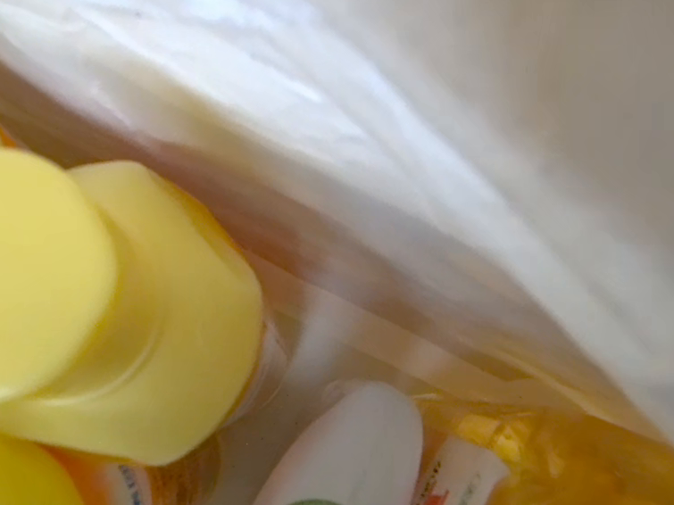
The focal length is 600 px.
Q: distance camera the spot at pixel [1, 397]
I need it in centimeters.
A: 6.5 centimeters
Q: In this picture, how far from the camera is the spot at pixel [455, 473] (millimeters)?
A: 145 millimeters
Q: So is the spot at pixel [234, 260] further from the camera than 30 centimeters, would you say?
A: nope
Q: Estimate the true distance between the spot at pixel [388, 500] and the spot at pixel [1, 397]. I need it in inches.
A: 3.6 inches
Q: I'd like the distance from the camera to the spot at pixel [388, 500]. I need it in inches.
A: 5.2 inches
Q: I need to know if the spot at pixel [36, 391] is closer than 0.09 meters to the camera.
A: yep
